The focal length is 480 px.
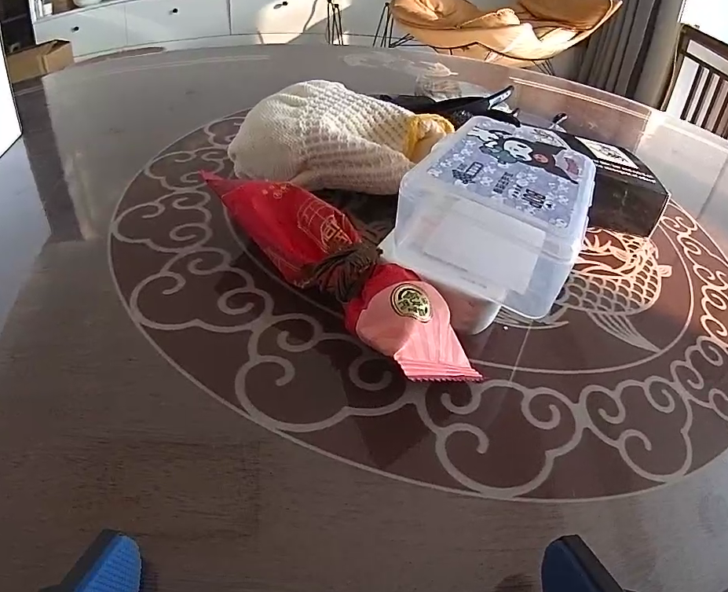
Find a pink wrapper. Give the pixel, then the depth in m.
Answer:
(416, 325), 0.136 m

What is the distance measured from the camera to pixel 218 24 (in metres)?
2.36

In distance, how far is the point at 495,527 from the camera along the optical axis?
0.386 ft

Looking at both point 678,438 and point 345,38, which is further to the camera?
point 345,38

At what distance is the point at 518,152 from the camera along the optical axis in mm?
179

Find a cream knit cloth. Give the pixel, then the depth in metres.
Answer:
[325,138], 0.201 metres

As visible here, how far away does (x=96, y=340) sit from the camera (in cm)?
15.3

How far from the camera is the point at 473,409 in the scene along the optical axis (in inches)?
5.80

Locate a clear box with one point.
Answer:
(495, 213)

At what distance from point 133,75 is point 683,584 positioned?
0.54 meters

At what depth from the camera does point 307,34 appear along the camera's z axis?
246.9 cm

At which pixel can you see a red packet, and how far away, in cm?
[289,228], 16.9 cm

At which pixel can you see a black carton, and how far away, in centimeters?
(623, 177), 23.3 centimeters

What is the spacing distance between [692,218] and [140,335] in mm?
359

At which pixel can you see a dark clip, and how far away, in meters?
[459, 102], 0.239 meters

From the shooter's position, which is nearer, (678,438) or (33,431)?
(33,431)

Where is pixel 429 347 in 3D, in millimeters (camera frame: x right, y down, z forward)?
(19, 14, 138)

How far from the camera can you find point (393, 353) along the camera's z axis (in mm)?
127

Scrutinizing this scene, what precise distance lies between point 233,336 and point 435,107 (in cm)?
16.1

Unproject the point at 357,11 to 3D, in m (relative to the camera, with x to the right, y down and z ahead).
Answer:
(-0.010, -1.618, 2.390)

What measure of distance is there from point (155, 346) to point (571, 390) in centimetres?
14.6

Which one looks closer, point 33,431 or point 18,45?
point 33,431

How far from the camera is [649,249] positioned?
0.805ft
